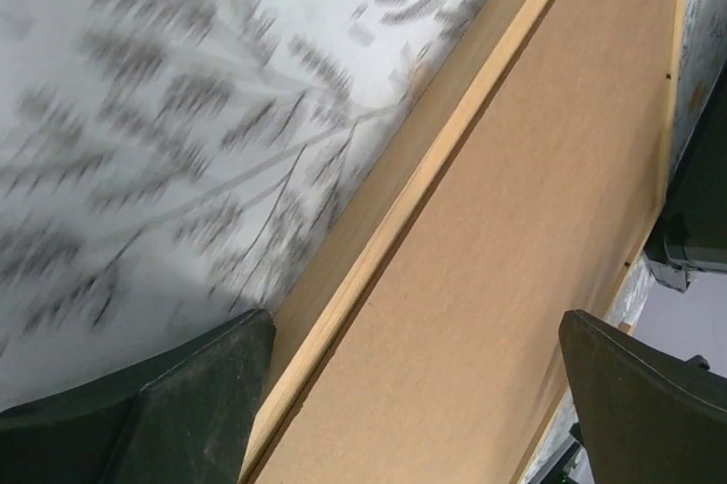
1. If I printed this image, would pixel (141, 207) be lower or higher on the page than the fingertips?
higher
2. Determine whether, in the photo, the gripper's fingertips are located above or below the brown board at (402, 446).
above
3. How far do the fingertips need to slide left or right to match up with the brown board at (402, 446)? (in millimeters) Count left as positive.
+8
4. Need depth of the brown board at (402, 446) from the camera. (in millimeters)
233
